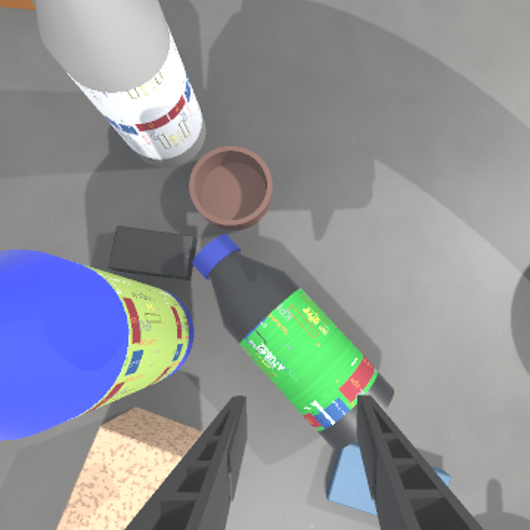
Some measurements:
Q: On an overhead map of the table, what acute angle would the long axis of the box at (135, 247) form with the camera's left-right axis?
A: 8°
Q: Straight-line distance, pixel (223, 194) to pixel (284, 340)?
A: 12.4 cm
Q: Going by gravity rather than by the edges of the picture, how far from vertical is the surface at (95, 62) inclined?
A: 26°
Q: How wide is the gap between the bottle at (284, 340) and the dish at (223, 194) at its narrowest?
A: 0.9 cm
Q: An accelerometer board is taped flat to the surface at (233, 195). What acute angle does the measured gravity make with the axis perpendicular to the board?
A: 0°
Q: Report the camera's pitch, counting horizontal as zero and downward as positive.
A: 81°
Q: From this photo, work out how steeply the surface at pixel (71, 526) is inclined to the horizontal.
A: 0°
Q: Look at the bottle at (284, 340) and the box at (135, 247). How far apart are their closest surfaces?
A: 0.9 cm
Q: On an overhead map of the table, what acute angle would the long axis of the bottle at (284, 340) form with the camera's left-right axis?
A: 48°
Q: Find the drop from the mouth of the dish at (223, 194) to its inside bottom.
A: 1.8 cm
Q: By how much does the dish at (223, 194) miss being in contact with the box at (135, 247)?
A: 1.5 cm
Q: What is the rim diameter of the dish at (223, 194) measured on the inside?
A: 5.0 cm
